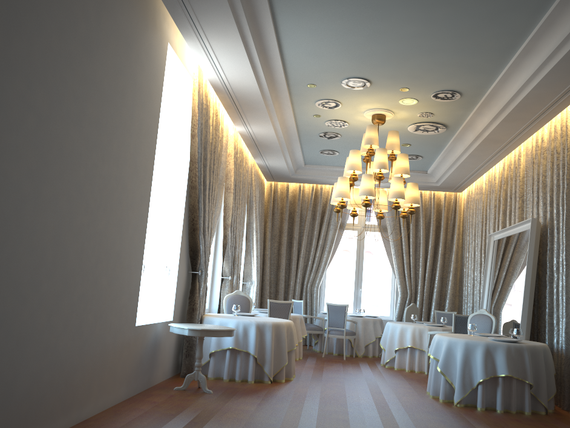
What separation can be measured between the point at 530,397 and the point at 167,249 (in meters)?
5.01

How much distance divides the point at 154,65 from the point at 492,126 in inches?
211

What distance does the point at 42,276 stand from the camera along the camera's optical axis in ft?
13.0

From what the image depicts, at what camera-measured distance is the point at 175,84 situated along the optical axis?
302 inches

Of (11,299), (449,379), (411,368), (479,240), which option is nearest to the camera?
(11,299)

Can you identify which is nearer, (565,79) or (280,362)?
(565,79)

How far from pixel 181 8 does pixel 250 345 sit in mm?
4386

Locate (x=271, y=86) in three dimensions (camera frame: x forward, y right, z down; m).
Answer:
(7.88, -0.20, -1.87)

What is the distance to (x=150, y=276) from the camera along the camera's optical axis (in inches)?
289

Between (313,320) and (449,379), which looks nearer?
(449,379)

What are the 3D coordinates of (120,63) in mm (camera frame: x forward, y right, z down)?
(5050, -1543, -1410)

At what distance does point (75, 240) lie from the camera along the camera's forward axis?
4.42 metres

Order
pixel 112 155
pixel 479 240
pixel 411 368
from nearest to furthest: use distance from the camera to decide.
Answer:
pixel 112 155, pixel 411 368, pixel 479 240

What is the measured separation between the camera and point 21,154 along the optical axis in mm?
3599

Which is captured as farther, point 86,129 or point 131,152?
point 131,152

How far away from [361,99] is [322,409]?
4.71 meters

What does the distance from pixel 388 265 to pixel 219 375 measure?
44.4 feet

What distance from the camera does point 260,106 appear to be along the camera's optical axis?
8.32 metres

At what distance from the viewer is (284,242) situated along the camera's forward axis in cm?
1361

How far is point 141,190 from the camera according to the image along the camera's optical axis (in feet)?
19.0

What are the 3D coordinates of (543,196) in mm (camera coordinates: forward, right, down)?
(8278, 4011, -272)

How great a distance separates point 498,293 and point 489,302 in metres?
0.52

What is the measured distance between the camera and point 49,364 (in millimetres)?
4125
